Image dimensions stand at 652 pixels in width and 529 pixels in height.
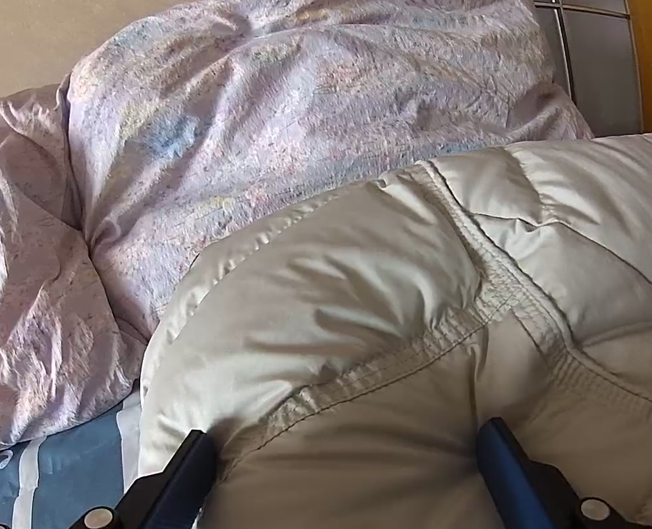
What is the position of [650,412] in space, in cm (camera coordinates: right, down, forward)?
(9.8, 4.1, 8.7)

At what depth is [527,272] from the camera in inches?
4.77

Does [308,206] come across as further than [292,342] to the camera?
Yes

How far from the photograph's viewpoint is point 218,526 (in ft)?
0.28

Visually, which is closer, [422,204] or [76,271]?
[422,204]

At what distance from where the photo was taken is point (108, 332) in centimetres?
31.2

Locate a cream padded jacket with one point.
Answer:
[416, 321]

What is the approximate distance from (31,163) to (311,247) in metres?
0.35

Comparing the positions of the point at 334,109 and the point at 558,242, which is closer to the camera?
the point at 558,242

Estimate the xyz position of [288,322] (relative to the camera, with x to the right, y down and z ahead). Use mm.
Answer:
(-11, 17, 115)

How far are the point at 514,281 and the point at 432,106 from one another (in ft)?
0.89

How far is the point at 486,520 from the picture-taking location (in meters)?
0.08

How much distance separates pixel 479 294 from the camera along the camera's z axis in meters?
0.12

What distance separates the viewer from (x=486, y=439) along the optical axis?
0.09 meters

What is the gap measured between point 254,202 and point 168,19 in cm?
20.6

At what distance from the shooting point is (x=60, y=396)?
289mm

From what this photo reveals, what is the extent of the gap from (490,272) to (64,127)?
40.4cm

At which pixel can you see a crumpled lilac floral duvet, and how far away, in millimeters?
[251, 117], 340 millimeters

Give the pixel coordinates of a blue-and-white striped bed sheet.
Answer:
(41, 479)

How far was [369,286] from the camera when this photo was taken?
0.12 metres
